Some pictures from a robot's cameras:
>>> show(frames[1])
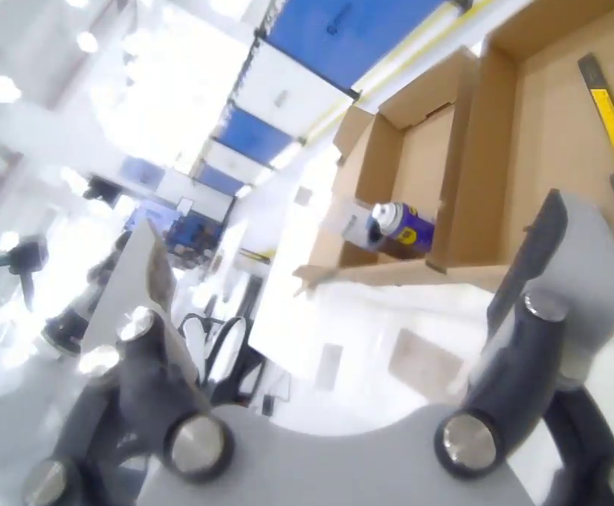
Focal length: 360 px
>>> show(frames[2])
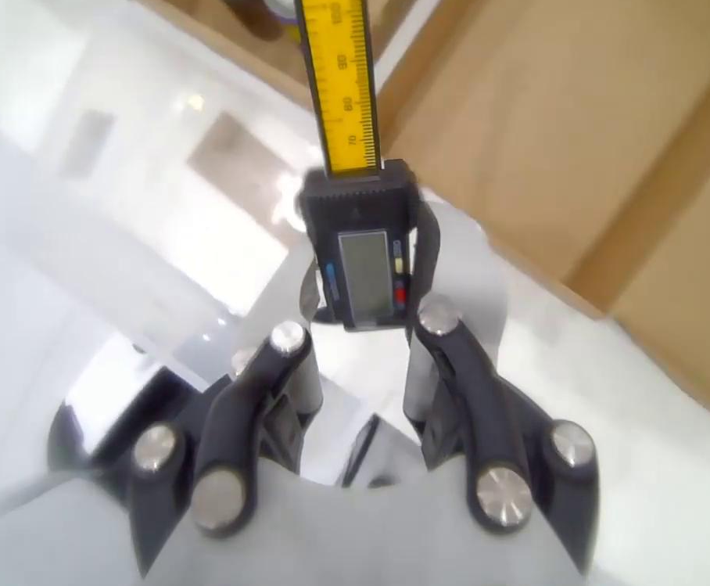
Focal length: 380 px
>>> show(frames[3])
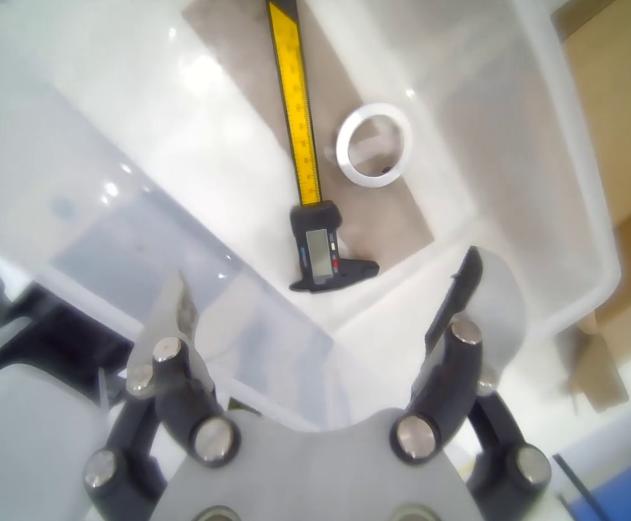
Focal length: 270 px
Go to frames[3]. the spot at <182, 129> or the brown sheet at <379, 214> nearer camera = the spot at <182, 129>
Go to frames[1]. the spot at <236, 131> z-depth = 4.72 m
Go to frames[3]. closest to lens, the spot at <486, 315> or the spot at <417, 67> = the spot at <486, 315>
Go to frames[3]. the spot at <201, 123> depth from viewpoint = 0.16 m
